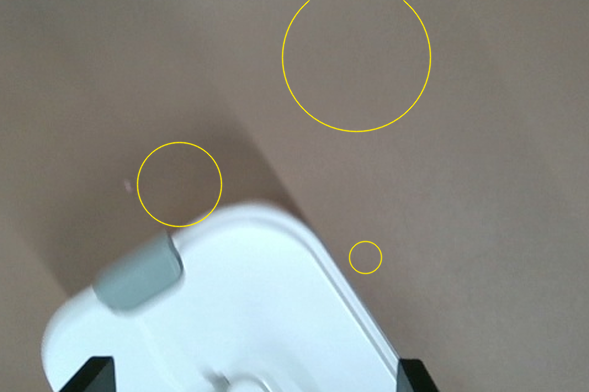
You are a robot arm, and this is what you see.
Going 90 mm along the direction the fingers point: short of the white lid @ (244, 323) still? Yes
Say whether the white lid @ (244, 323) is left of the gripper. Yes
